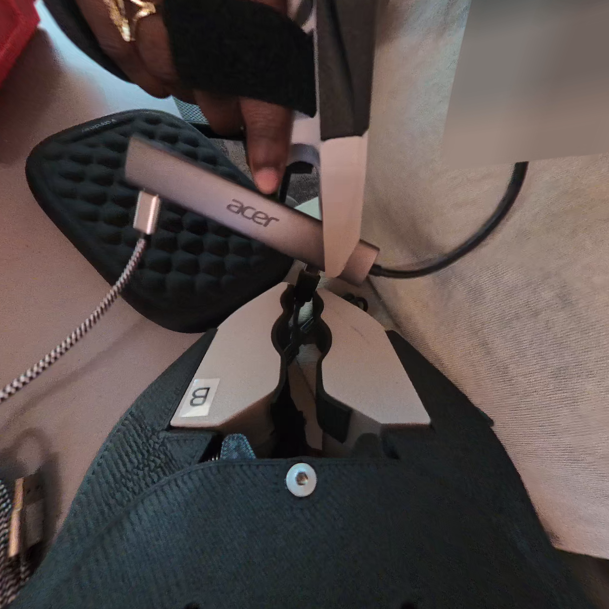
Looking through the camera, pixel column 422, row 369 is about 3 in away.
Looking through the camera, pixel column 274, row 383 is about 3 in away.
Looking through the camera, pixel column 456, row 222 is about 5 in away.
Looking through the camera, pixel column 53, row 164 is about 7 in away.
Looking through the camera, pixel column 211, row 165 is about 8 in away.
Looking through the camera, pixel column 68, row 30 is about 4 in away.
